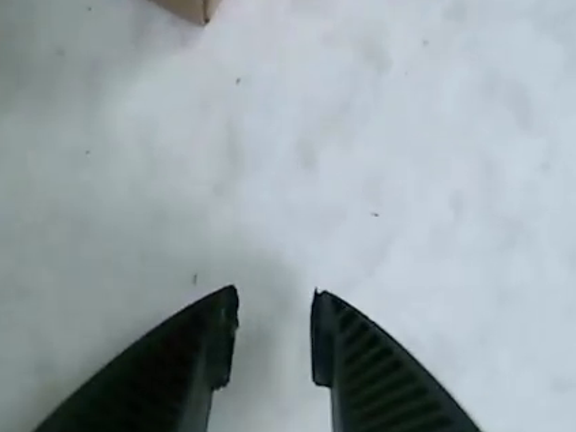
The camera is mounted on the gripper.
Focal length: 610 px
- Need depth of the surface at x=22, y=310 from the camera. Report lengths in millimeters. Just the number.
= 148
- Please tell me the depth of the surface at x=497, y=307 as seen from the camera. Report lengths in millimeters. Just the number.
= 164
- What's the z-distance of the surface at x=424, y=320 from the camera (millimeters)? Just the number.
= 161
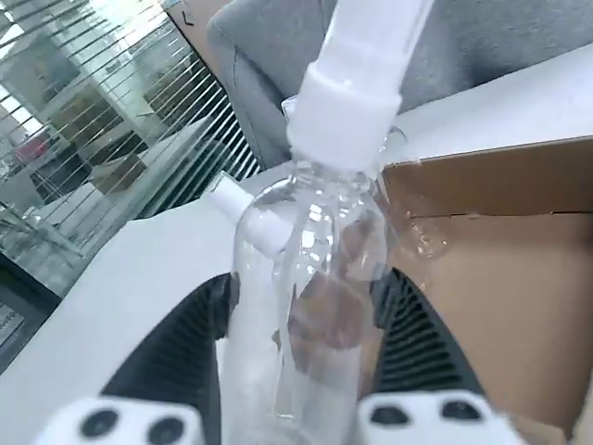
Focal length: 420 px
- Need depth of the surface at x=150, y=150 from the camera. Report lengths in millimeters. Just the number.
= 903
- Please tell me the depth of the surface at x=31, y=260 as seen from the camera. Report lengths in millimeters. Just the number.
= 663
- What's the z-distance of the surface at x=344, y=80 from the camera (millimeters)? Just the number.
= 97
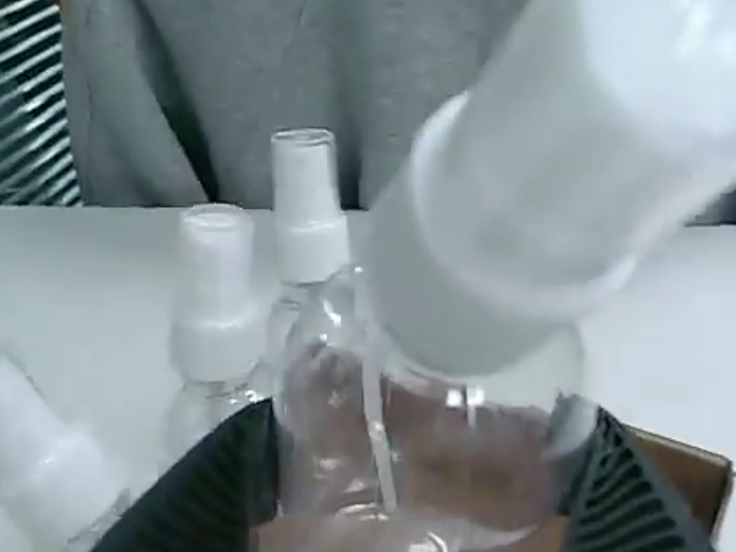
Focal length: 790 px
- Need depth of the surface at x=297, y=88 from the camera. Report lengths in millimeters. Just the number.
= 438
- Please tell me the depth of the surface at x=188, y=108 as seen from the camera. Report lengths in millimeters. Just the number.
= 491
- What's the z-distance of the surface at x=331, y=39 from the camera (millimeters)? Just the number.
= 409
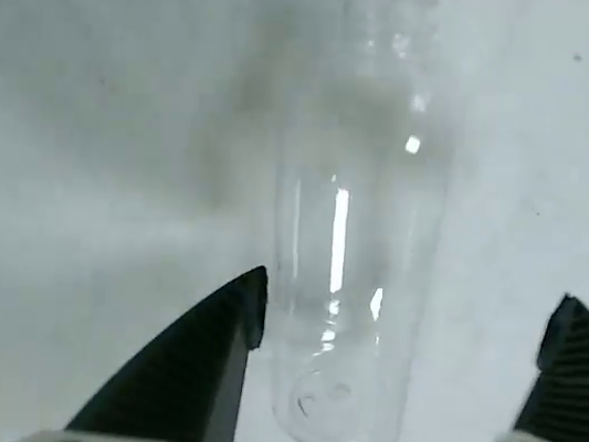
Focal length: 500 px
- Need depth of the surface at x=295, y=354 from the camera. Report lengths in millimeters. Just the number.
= 163
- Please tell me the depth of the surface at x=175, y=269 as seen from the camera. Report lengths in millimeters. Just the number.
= 146
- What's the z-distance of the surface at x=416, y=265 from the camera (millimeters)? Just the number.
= 154
